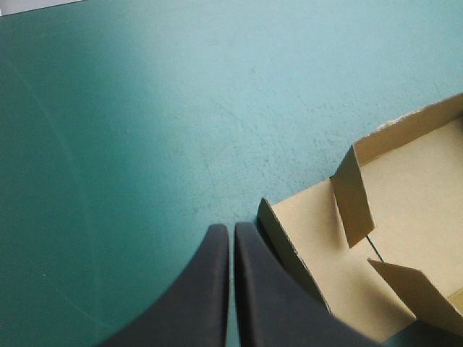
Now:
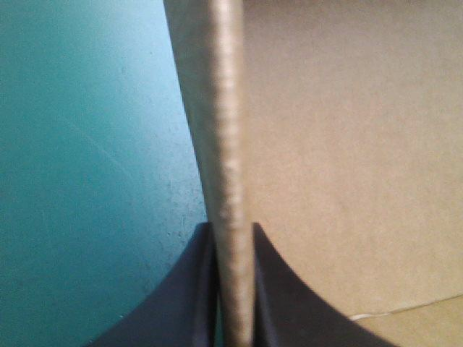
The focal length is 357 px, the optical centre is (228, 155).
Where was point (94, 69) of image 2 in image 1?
[244, 80]
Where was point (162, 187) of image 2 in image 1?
[297, 161]
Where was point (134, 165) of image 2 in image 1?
[276, 145]
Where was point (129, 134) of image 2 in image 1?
[272, 124]
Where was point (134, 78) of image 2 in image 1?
[272, 87]
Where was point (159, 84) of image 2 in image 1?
[290, 92]
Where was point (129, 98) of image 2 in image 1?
[270, 101]
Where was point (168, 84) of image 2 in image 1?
[296, 93]
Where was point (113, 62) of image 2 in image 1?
[257, 76]
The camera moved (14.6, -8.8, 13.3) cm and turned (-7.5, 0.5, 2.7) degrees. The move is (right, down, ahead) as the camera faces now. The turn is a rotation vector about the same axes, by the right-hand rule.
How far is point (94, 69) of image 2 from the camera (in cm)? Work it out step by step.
Same point in image 1: (244, 80)
Lens distortion: small
Without the rotation = (244, 80) rotated by (7.5, -0.5, -2.7) degrees = (237, 29)
Shift in x = 237 - 94 = 143 px
Pixels from centre = 237 - 228 = 9 px
Depth = (focal length * move right - pixels from centre * move ahead) / shift = (357 * 14.6 - 9 * 13.3) / 143 = (5212.2 - 119.7) / 143 = 5092.5 / 143 = 35.6 cm
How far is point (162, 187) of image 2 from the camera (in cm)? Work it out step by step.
Same point in image 1: (297, 161)
Lens distortion: small
Without the rotation = (297, 161) rotated by (7.5, -0.5, -2.7) degrees = (293, 111)
Shift in x = 293 - 162 = 131 px
Pixels from centre = 293 - 228 = 65 px
Depth = (focal length * move right - pixels from centre * move ahead) / shift = (357 * 14.6 - 65 * 13.3) / 131 = (5212.2 - 864.5) / 131 = 4347.7 / 131 = 33.2 cm
